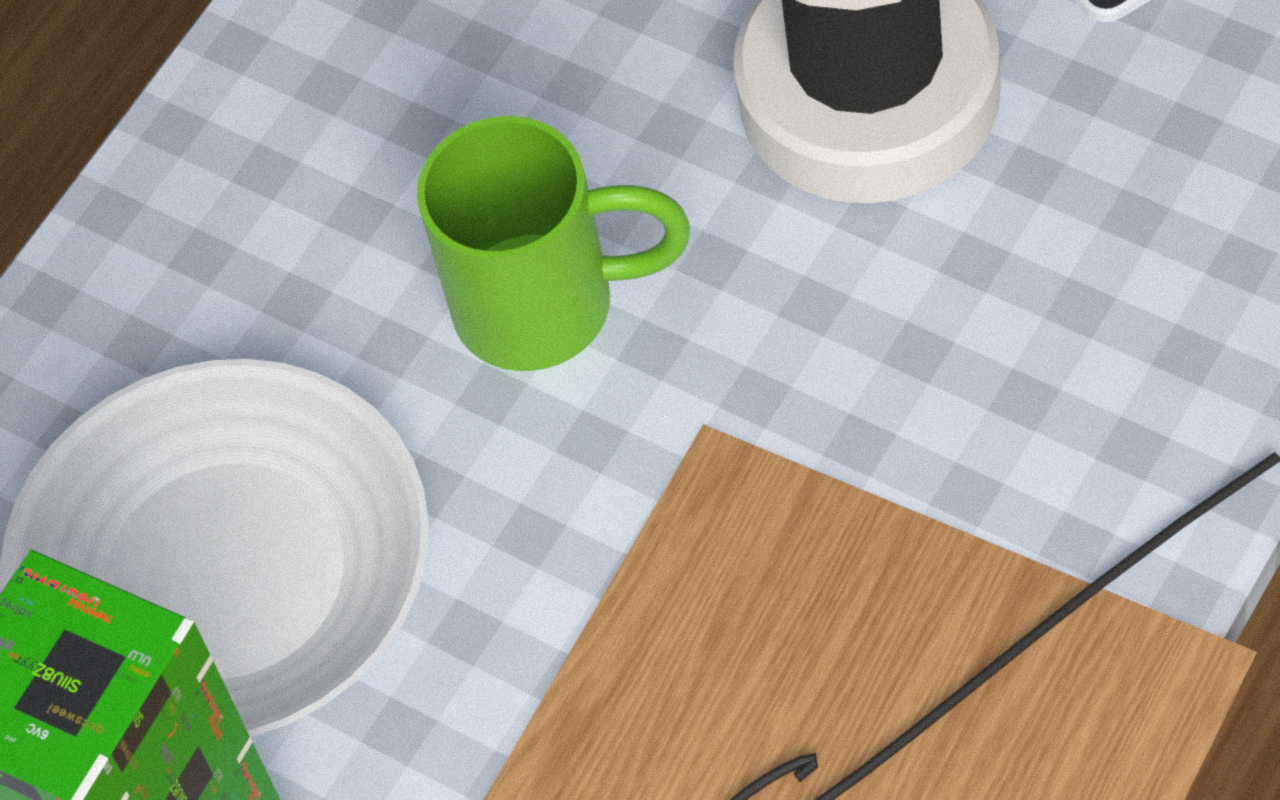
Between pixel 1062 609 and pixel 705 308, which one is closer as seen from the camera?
pixel 1062 609

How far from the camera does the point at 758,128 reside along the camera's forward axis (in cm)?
144.6

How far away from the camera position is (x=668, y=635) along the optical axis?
1.366 m

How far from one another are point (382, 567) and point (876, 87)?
0.895 feet

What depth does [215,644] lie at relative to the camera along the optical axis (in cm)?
138.2

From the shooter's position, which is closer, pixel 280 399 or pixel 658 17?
pixel 280 399

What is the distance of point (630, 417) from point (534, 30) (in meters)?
0.196

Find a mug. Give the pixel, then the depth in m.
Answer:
(514, 207), 1.442 m

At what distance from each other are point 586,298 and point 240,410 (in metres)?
0.145

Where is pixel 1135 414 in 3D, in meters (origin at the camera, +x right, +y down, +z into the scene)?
(0.193, 0.006, 1.393)

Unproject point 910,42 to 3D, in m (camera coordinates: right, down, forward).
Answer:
(0.106, -0.140, 1.405)

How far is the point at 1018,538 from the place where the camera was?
1.372 meters

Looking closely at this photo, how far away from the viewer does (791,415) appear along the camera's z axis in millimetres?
1410

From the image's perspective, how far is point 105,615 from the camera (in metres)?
1.177

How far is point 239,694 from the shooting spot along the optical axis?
4.477 ft

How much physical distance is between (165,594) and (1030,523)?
0.337m

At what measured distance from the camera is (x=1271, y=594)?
2.040m
